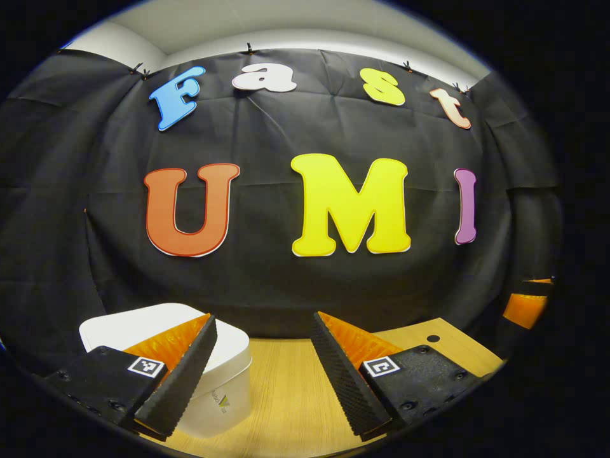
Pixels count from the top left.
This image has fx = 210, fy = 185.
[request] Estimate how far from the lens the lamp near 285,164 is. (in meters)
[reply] no lamp in view
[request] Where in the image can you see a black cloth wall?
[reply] 271,279
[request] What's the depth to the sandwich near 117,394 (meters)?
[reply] not in the image
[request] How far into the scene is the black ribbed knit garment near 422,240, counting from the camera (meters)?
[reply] black ribbed knit garment not visible
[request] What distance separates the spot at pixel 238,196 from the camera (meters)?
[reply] 0.495m
